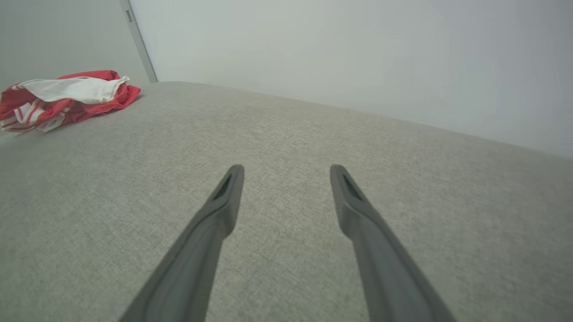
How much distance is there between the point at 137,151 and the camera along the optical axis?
248mm

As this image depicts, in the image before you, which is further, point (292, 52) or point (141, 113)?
point (292, 52)

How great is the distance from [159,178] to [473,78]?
49.0 cm

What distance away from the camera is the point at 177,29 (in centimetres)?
68.3

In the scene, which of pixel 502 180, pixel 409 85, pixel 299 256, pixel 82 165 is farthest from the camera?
pixel 409 85

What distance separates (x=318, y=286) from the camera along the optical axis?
4.92 inches

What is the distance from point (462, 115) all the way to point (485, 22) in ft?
0.497

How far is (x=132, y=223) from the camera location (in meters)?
0.167

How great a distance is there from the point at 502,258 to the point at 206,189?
21.8 cm

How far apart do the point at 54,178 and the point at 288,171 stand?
245 millimetres

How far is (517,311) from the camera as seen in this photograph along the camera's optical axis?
107 millimetres

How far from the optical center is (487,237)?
143 millimetres

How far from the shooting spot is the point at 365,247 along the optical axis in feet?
0.237

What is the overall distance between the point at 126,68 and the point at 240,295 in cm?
99.5

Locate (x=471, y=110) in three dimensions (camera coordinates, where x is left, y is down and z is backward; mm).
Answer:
(-333, -87, -383)

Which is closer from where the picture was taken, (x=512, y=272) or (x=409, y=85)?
(x=512, y=272)

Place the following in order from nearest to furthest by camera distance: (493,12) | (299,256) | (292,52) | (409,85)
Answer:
(299,256) → (493,12) → (409,85) → (292,52)

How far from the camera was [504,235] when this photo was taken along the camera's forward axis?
0.144 m

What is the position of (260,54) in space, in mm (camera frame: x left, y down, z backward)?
(65, -268, -563)

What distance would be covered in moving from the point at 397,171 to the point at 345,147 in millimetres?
57

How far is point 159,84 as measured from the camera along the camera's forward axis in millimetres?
524

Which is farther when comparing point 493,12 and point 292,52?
point 292,52

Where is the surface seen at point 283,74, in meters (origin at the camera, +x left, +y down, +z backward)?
(0.006, -0.214, -0.554)
